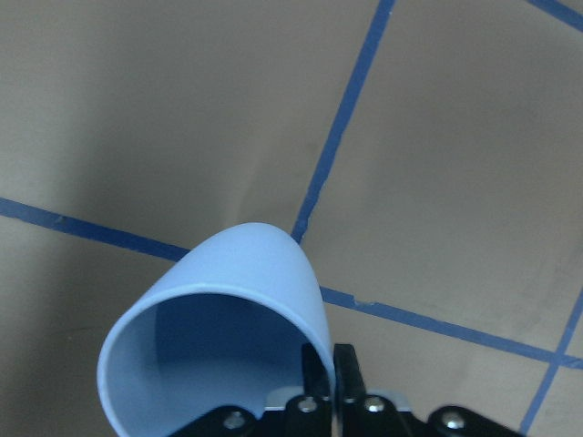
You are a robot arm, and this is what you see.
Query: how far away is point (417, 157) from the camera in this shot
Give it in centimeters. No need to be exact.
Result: 29 cm
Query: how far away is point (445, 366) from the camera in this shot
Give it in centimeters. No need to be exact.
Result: 32 cm
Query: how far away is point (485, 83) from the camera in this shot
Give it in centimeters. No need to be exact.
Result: 29 cm
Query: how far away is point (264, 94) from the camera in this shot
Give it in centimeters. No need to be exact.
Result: 26 cm
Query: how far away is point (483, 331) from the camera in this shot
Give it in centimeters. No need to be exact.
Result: 33 cm
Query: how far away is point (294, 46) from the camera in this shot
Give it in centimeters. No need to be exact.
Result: 26 cm
